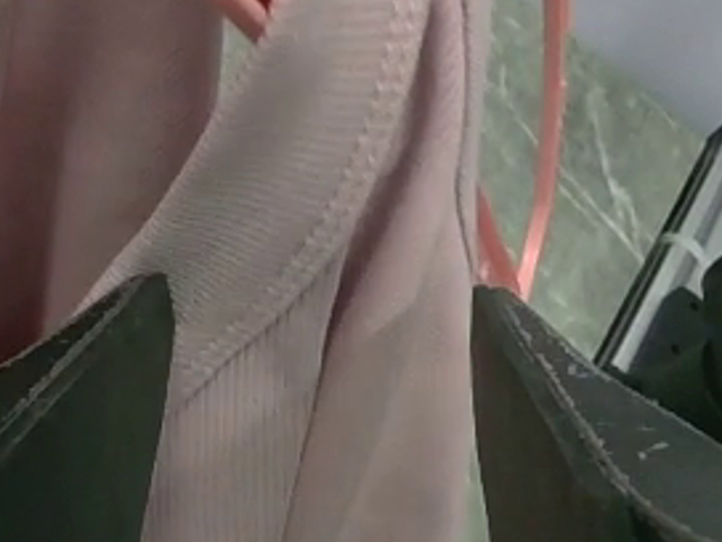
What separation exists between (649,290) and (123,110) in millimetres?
512

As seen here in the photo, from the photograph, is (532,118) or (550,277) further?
(532,118)

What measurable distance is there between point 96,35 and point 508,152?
0.506 meters

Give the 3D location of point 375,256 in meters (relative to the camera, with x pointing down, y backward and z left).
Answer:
(-0.002, -0.150, -0.002)

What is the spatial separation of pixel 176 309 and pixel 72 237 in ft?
0.096

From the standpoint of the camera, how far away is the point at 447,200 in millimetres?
153

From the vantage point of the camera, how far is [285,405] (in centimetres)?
15.3

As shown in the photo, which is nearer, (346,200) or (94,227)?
(346,200)

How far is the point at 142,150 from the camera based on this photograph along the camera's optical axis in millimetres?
154

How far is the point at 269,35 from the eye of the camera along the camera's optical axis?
117 mm

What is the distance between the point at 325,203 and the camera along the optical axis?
134 millimetres

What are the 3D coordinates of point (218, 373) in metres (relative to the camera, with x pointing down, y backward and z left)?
(0.014, -0.146, 0.020)

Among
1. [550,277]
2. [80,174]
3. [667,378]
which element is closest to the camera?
[80,174]

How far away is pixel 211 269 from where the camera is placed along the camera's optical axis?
139mm

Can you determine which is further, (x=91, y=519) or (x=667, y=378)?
(x=667, y=378)

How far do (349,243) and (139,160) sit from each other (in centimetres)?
3.6

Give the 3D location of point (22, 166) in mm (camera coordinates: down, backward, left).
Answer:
(-16, -154, 51)

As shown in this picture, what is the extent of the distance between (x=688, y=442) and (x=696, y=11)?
680 mm

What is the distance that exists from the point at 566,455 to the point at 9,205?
0.102m

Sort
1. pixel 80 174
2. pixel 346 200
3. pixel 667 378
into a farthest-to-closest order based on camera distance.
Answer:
pixel 667 378, pixel 80 174, pixel 346 200

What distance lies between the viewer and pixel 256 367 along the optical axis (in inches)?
5.82

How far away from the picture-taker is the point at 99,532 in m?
0.115

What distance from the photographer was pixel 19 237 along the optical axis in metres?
0.161
